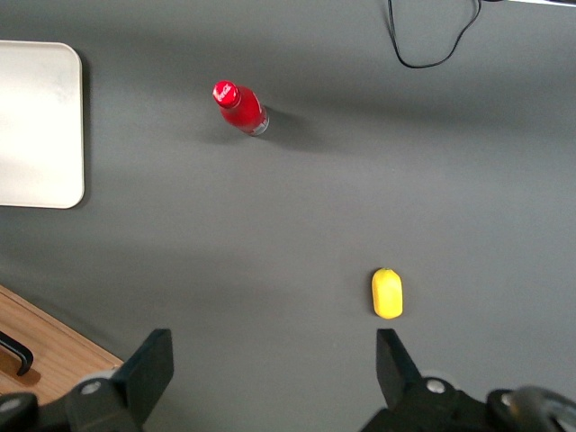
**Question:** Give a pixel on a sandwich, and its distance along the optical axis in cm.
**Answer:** No sandwich in view

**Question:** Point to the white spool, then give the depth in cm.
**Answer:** Not visible

